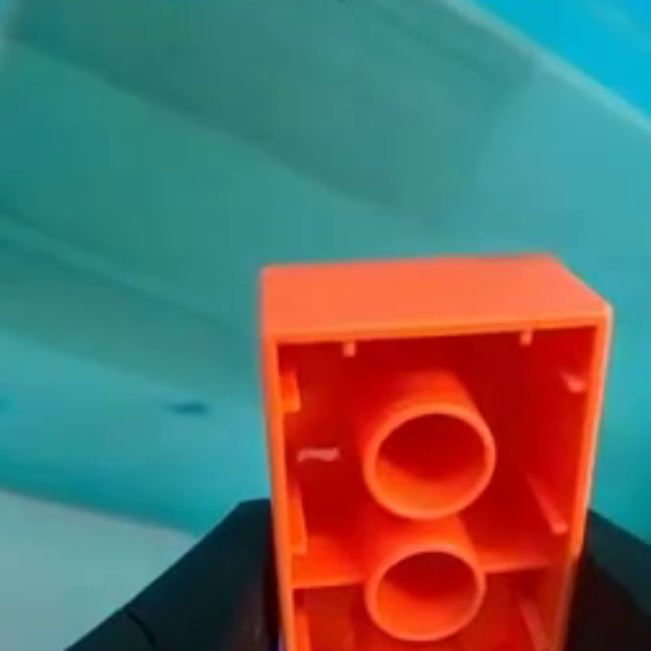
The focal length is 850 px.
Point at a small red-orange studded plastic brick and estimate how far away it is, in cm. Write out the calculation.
Location: (428, 532)
Edge pixels: (277, 544), (581, 528)
Size in the image = sqrt((581 - 277)^2 + (544 - 528)^2) = 304 px
Real size ≈ 3.1 cm
Depth = focal length * real size / size in the image = 850 * 3.1 / 304 = 8.7 cm
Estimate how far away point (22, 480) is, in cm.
15.5
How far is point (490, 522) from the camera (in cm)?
9.4
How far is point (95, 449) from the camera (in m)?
0.155
